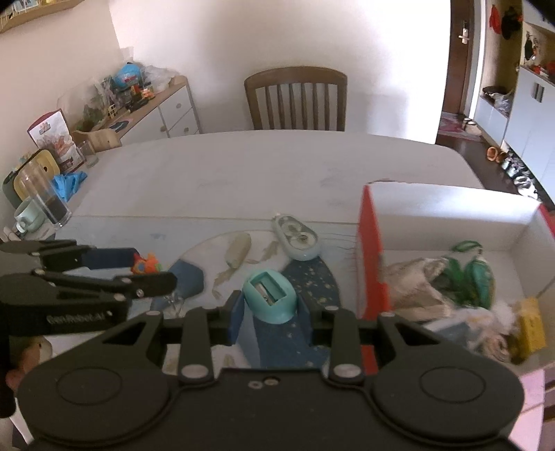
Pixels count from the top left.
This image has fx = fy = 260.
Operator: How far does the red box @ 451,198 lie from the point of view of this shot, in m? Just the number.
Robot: 0.249
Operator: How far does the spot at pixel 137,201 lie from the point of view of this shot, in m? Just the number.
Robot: 0.479
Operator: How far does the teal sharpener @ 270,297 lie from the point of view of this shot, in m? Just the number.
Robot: 0.142
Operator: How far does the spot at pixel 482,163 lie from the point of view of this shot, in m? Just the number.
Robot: 1.664
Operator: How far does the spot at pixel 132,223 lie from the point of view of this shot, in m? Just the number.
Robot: 0.436
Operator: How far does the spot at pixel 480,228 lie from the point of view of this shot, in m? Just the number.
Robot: 0.269
